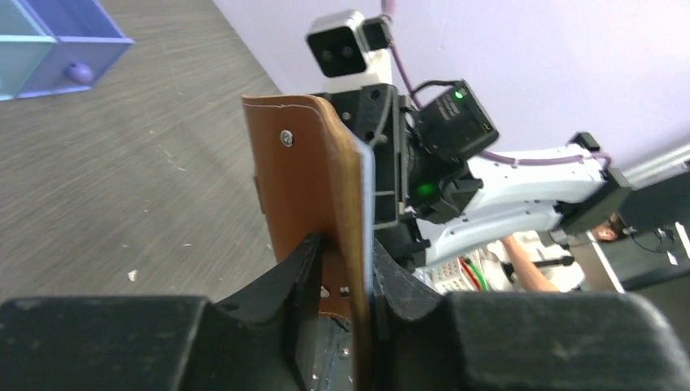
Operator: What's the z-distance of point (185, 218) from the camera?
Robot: It's roughly 37.5 cm from the lens.
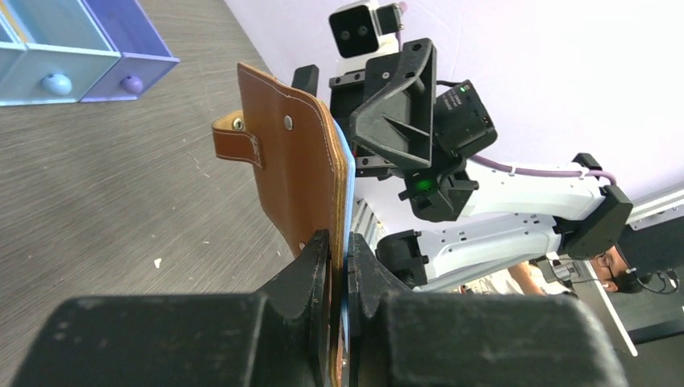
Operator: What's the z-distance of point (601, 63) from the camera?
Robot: It's roughly 65.5 cm from the lens.
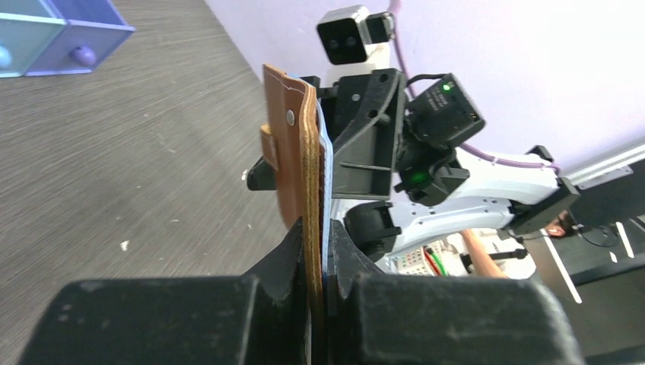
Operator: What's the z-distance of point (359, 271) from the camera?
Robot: It's roughly 8.4 cm from the lens.
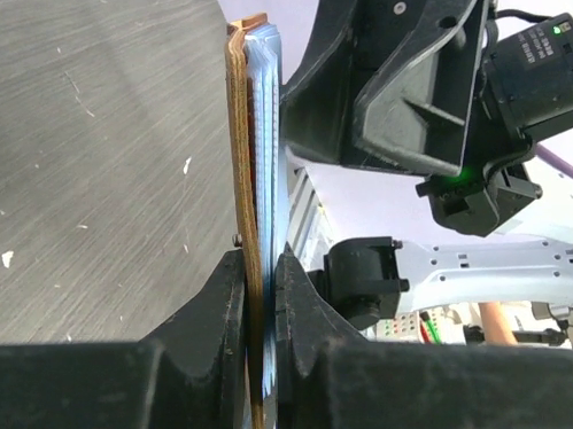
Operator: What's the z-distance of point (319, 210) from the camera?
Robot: It's roughly 84.2 cm from the lens.
